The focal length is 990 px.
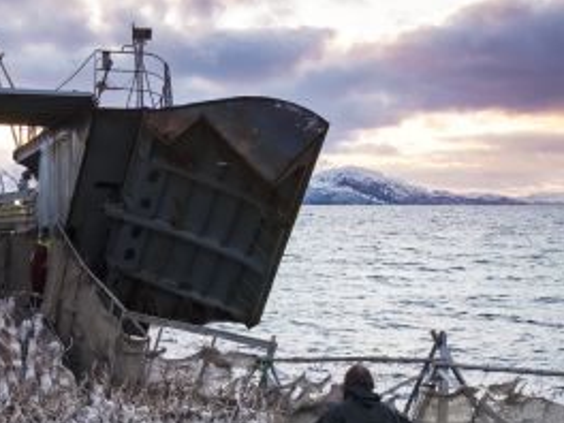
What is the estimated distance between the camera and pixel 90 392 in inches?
451

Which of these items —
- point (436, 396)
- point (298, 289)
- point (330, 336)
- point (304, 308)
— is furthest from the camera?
point (298, 289)

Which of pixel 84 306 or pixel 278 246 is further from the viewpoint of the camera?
pixel 278 246

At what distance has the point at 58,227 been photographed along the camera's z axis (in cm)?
1664

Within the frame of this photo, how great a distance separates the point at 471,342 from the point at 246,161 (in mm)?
25390

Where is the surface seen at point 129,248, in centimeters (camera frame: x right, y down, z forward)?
(-258, 63, 1683)

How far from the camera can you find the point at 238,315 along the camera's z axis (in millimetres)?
17888

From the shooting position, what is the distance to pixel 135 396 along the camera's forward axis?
10952 millimetres

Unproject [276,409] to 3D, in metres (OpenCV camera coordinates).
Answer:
(-0.06, 2.08, 10.55)

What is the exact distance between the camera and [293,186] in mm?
16985

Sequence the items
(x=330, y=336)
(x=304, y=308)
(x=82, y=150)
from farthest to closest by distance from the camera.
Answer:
1. (x=304, y=308)
2. (x=330, y=336)
3. (x=82, y=150)

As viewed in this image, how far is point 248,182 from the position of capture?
16.9 metres

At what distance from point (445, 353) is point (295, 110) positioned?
24.7 feet

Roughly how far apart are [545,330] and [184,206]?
30309 mm

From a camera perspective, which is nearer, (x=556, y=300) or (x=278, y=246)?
(x=278, y=246)

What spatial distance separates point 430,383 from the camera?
9.76 m

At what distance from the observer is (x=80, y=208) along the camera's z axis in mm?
16436

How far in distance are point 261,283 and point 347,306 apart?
121ft

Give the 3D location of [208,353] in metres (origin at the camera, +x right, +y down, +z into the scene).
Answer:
(-0.89, 1.73, 12.13)

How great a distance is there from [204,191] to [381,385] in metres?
9.43

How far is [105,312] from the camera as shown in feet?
44.2

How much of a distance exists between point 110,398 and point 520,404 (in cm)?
434

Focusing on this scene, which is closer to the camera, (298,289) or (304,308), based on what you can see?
(304,308)
